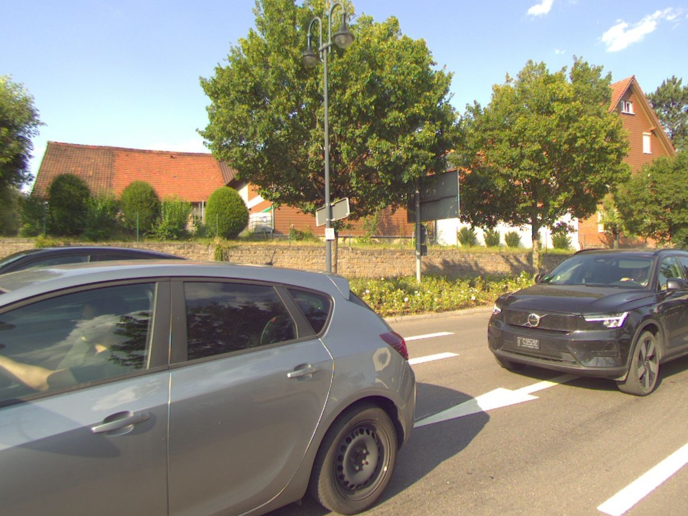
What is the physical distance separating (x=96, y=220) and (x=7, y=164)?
386cm

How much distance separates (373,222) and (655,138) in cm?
2556

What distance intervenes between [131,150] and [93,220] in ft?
79.4

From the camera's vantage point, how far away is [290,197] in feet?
48.4

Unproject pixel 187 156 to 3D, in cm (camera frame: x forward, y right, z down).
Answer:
(4426, -1393, -873)

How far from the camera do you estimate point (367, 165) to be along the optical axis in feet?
44.1

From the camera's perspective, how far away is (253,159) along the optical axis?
13.3 m

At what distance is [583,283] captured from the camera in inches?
243

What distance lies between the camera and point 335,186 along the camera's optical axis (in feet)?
47.5

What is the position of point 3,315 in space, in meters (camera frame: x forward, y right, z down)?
(1.93, -1.31, 0.21)

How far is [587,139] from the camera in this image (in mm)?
16643

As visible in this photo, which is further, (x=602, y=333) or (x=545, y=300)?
(x=545, y=300)

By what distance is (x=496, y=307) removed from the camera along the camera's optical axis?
639 cm

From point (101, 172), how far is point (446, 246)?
2706 cm

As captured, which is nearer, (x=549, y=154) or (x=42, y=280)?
(x=42, y=280)

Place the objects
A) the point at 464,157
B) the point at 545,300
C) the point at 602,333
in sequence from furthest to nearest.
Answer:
the point at 464,157 → the point at 545,300 → the point at 602,333

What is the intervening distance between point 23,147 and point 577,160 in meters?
21.2

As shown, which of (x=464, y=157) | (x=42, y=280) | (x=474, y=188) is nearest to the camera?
(x=42, y=280)

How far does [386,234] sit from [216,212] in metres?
10.4

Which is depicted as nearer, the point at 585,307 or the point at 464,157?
the point at 585,307

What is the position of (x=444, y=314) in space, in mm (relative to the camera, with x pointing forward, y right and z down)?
(12415, 2553, 1371)

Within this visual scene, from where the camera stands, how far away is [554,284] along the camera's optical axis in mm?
6282

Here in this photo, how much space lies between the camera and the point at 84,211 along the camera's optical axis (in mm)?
21268
